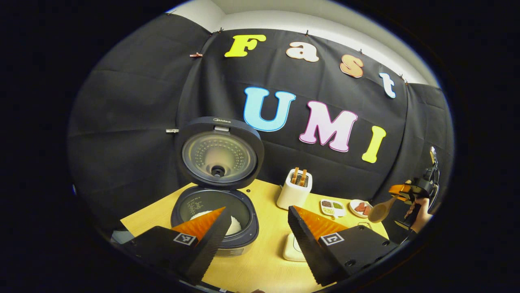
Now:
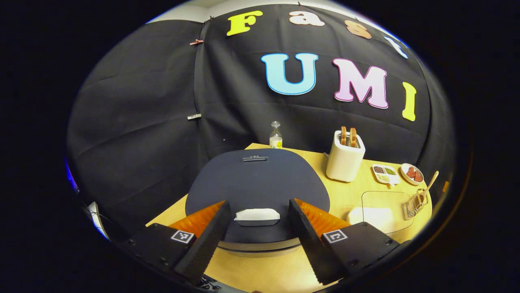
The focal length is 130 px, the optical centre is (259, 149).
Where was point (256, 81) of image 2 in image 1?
[234, 111]
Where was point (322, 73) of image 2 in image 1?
[294, 114]
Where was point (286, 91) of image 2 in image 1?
[257, 126]
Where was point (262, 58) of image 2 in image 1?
[246, 90]
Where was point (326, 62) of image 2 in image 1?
[300, 103]
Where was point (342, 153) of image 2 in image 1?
[290, 189]
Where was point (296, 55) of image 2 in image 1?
[276, 93]
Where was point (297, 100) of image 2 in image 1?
[265, 136]
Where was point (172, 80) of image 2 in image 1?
[162, 90]
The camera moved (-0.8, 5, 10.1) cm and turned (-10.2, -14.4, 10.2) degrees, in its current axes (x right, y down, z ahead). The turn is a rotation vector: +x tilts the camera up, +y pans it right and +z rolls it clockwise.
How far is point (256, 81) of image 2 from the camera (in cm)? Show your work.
Match in image 1: (234, 111)
Lens distortion: too large to triangulate
Estimated depth ≈ 67.3 cm
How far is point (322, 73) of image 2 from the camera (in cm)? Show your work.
Match in image 1: (294, 114)
Lens distortion: too large to triangulate
Estimated depth ≈ 52.1 cm
